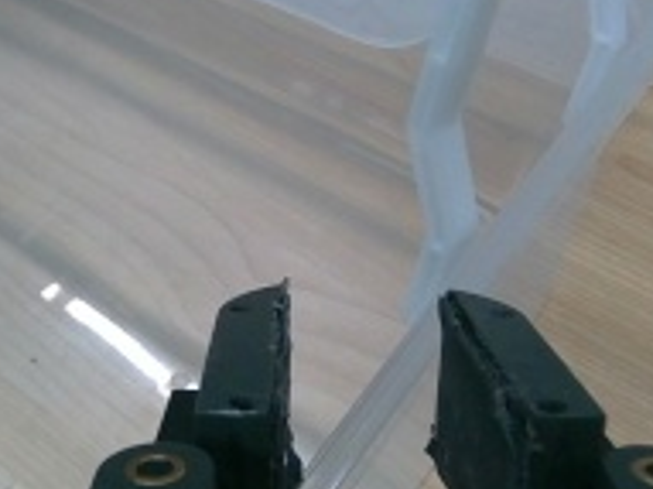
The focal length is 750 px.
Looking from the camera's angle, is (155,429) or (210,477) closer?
(210,477)

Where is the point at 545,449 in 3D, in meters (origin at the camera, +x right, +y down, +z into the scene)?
(0.022, 0.020, 0.073)

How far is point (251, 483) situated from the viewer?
7.5cm

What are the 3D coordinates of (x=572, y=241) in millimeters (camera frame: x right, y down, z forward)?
(77, -1, 238)

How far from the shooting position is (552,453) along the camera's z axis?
0.239 ft

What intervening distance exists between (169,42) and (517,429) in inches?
10.63

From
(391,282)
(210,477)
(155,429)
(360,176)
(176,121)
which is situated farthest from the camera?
(176,121)

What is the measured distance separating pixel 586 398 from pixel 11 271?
21.7 cm

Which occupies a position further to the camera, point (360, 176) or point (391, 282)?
point (360, 176)

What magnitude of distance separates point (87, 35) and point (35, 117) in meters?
0.049

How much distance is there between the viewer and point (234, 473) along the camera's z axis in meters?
0.074

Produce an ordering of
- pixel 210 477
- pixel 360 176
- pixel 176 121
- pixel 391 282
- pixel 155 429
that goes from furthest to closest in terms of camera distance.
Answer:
pixel 176 121, pixel 360 176, pixel 391 282, pixel 155 429, pixel 210 477

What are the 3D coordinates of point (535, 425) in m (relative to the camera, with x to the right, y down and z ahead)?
(0.021, 0.018, 0.073)

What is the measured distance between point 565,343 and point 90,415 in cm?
14.1

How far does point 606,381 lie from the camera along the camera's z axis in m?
0.209

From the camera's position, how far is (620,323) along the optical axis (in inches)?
8.62

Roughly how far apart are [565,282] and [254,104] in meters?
0.132

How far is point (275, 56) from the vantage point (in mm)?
301

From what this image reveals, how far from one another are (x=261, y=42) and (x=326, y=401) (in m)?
0.160

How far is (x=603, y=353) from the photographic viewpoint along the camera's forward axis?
0.214 meters

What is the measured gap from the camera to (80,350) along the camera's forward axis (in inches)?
8.93

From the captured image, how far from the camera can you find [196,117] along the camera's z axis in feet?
0.931
